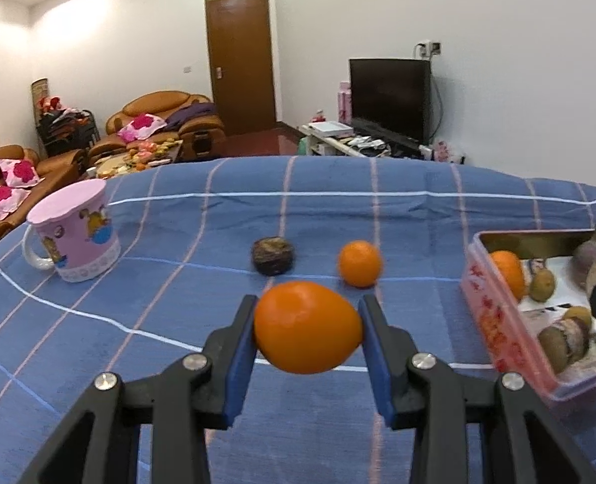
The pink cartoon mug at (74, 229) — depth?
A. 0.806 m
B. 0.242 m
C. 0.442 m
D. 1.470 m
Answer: B
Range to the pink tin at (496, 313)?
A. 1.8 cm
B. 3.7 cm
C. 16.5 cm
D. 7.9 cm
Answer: C
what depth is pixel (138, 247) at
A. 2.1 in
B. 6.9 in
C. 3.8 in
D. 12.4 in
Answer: D
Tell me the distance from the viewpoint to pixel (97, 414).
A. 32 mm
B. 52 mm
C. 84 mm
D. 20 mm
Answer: B
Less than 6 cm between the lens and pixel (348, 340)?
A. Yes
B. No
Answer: B
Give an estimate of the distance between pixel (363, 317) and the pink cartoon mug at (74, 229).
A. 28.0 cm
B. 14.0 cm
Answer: A
